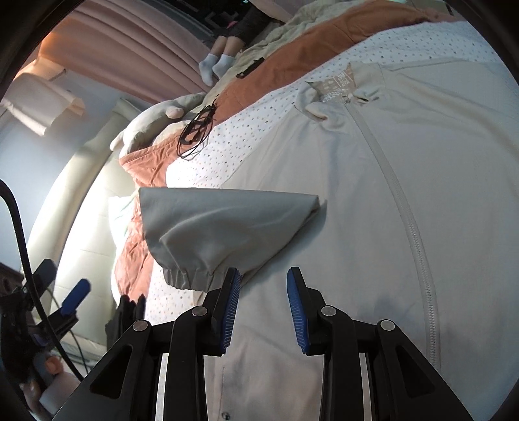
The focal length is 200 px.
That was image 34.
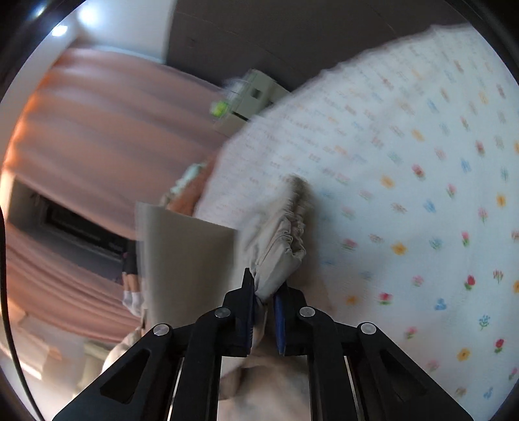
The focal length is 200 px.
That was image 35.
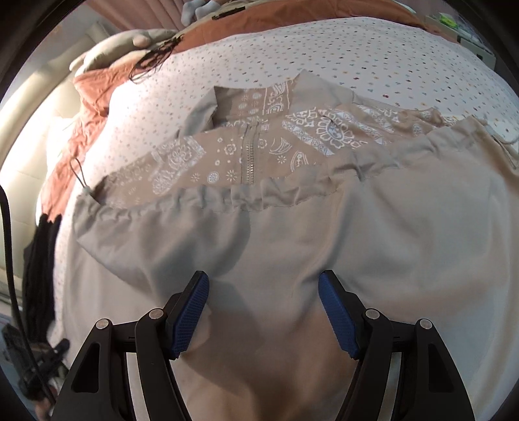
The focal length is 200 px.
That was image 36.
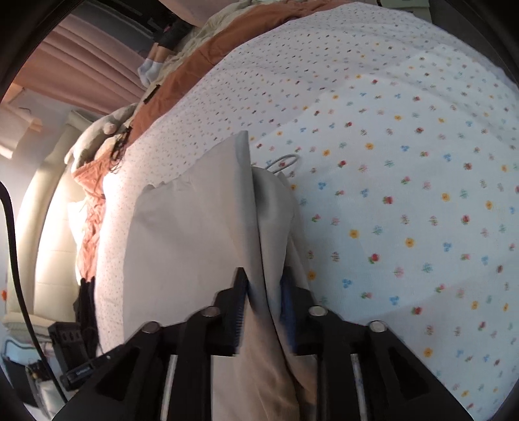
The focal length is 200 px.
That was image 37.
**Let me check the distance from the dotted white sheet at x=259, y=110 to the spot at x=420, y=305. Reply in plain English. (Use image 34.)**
The direct distance between the dotted white sheet at x=259, y=110 and the spot at x=420, y=305 works out to 0.539 m.

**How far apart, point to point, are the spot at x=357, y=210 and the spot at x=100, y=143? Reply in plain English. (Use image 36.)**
Measured in 3D, the distance from the spot at x=357, y=210 to the spot at x=100, y=143 is 0.676 m.

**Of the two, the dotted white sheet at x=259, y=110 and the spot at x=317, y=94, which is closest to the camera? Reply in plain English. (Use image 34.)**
Depth-wise, of the dotted white sheet at x=259, y=110 and the spot at x=317, y=94, the nearer is the spot at x=317, y=94.

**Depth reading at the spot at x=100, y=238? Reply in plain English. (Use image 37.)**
Seen from the camera, the spot at x=100, y=238 lies at a depth of 0.716 m.

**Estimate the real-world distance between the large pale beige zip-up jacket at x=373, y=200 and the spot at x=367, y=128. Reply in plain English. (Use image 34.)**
The 3D distance between the large pale beige zip-up jacket at x=373, y=200 and the spot at x=367, y=128 comes to 0.121 m.

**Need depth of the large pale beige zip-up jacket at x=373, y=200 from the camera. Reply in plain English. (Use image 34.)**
The estimated depth of the large pale beige zip-up jacket at x=373, y=200 from the camera is 0.191 m.

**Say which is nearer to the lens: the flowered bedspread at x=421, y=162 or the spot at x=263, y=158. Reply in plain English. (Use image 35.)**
Between the spot at x=263, y=158 and the flowered bedspread at x=421, y=162, the nearer to the camera turns out to be the flowered bedspread at x=421, y=162.

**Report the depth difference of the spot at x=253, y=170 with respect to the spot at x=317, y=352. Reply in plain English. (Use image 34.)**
The camera's distance to the spot at x=253, y=170 is greater than its distance to the spot at x=317, y=352 by 0.319 m.

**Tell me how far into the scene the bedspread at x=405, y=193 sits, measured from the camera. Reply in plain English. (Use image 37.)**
The estimated depth of the bedspread at x=405, y=193 from the camera is 0.126 m.

